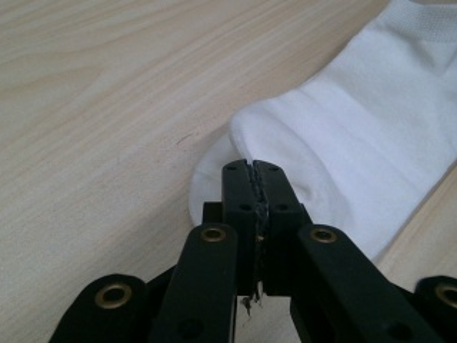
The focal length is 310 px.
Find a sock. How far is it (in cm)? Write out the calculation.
Location: (366, 133)
Endpoints: (307, 80), (425, 195)
Span in pixels = √((425 − 307)² + (195 − 80)²) = 165 px
Actual span ≈ 8.3 cm
Depth = focal length × actual span / span in pixels = 310 × 8.3 / 165 = 15.6 cm
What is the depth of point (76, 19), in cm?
17.3
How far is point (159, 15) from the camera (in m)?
0.184
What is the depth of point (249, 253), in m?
0.079
